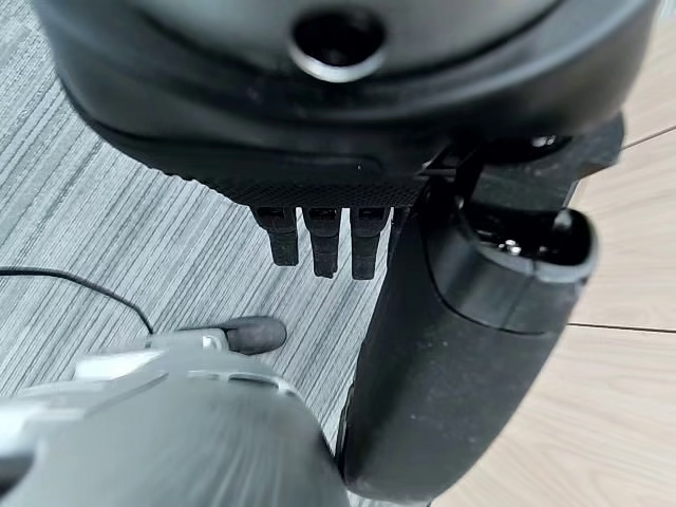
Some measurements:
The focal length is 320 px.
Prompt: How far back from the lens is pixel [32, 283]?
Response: That's 49.1 centimeters.

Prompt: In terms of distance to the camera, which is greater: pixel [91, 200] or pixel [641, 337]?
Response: Pixel [91, 200] sits farther back.

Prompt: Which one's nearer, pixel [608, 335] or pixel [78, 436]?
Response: Pixel [78, 436] is closest.

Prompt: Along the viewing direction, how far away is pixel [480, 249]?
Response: Close to 5.2 centimeters.

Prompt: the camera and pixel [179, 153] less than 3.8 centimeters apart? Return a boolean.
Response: False

